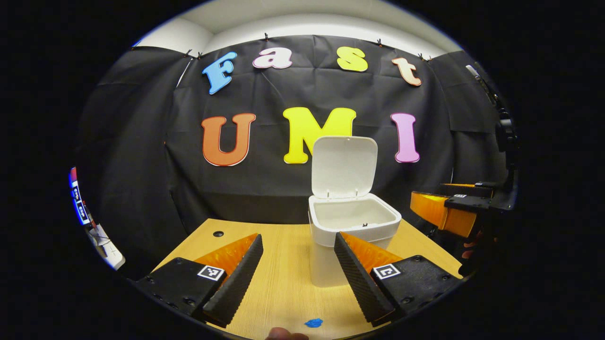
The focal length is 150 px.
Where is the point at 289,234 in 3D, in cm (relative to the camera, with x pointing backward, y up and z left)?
(-54.0, -28.5, 5.1)

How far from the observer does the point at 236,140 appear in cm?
54.8

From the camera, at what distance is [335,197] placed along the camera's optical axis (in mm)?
381

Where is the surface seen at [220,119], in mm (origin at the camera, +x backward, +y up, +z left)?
(-532, 249, 350)

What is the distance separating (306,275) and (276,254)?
133 millimetres

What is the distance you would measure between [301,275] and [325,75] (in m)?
0.834

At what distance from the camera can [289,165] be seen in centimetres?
56.9

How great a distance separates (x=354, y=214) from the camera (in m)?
0.385

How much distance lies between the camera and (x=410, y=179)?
1.915 ft

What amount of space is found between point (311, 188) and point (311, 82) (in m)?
0.506

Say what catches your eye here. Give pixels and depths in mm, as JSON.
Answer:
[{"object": "wooden worktop", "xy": [283, 278], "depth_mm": 309}]

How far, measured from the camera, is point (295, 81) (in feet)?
1.720

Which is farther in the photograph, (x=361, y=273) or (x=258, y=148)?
(x=258, y=148)

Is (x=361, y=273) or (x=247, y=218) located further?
(x=247, y=218)

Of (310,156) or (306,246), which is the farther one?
(310,156)

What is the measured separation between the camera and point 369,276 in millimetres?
62

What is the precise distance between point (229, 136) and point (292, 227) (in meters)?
0.507

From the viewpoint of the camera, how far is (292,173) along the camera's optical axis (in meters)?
0.574
